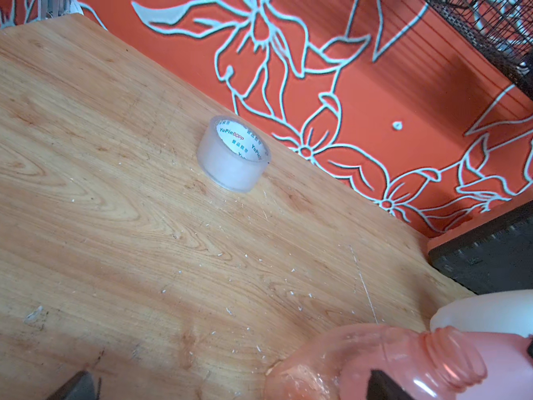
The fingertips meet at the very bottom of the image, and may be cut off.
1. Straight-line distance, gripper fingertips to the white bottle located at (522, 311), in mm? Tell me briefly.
Around 396 mm, I'd say.
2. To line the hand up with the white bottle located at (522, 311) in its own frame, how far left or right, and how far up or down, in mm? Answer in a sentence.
Move the gripper 333 mm to the right and 128 mm down.
